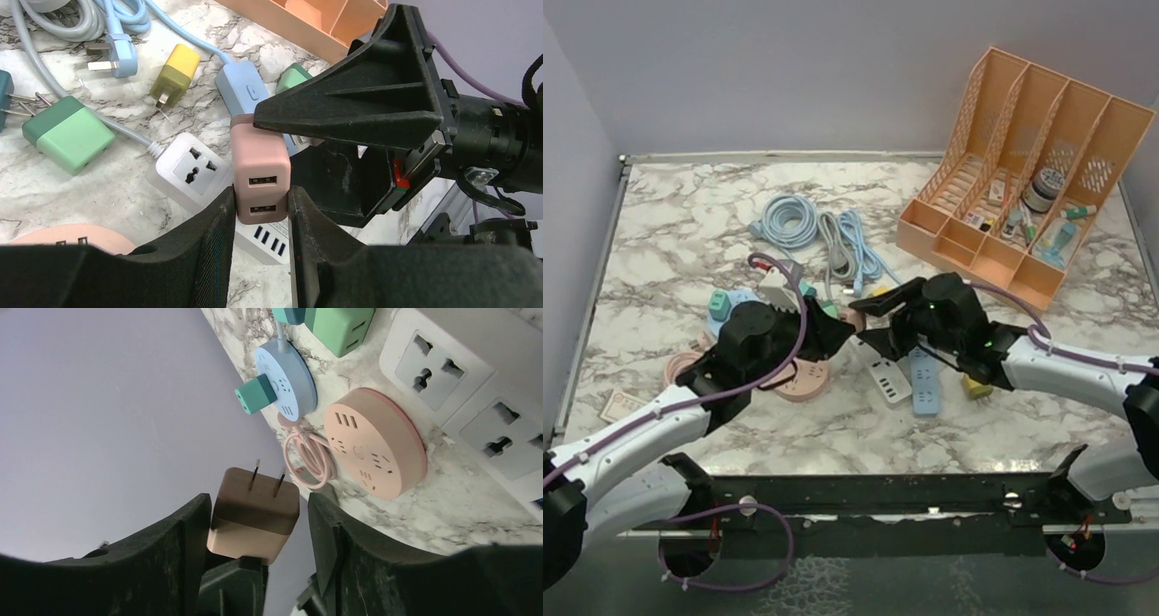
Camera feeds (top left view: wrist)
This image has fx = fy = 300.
Find the depth of pixel (x=142, y=121). Give it in meters.
Answer:
0.280 meters
does the pink USB charger plug at pixel (x=258, y=167) exceed 0.2 meters in distance from the camera
Write 1 for yes and 0 for no.
Answer:
0
Okay, pixel (x=348, y=213) versus pixel (x=240, y=299): which one's closer to the camera?
Answer:
pixel (x=348, y=213)
Estimate the camera's range to the white power strip at pixel (x=190, y=167). Give it in meters.
Answer:
0.261 meters
closer to camera: pixel (x=521, y=47) or pixel (x=101, y=197)?
Answer:
pixel (x=101, y=197)
Is pixel (x=160, y=85) farther from the camera than pixel (x=24, y=154), or is it the other way around?
Answer:
pixel (x=160, y=85)
